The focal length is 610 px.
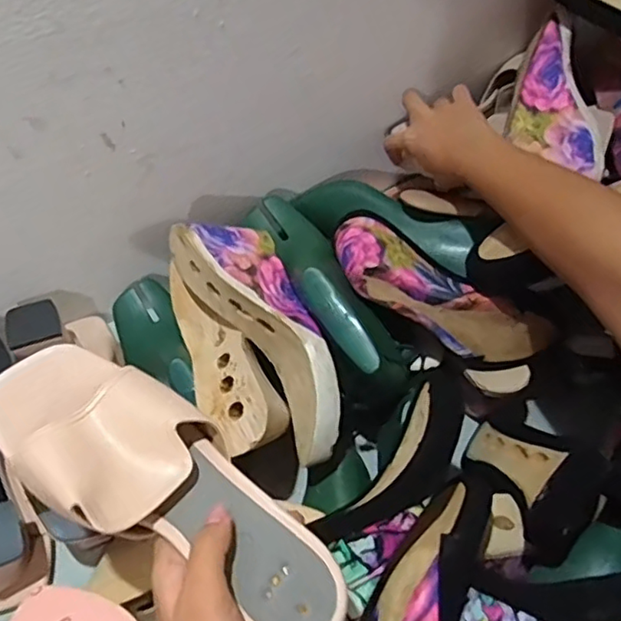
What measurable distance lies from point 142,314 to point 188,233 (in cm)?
16.5

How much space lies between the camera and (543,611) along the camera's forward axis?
0.339 m

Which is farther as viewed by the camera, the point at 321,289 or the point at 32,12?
the point at 321,289

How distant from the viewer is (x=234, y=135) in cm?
56.7

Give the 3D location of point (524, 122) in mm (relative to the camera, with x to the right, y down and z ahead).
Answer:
(187, -165, 523)

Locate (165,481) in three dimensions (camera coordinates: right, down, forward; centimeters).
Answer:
(-7.9, 9.4, 33.7)

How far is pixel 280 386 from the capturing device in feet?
1.836

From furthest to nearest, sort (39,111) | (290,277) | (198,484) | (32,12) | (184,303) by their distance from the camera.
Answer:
1. (184,303)
2. (290,277)
3. (39,111)
4. (32,12)
5. (198,484)

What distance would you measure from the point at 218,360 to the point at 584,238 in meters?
0.316

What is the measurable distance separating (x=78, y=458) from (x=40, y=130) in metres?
0.277

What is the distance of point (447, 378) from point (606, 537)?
207 mm

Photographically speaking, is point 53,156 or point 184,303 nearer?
point 53,156

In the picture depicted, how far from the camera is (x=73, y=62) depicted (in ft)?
1.473

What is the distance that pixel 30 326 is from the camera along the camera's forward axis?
0.584 m

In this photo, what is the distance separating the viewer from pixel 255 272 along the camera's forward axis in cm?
52.7

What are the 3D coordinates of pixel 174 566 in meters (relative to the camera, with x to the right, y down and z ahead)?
(-0.070, 0.133, 0.320)

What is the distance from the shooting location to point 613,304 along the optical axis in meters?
0.354

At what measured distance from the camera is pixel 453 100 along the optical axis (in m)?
0.579

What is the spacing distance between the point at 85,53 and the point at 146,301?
27.6cm

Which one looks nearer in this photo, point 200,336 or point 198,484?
point 198,484

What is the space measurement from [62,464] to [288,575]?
0.134 meters

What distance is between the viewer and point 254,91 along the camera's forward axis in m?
0.540

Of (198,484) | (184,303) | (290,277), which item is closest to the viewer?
(198,484)
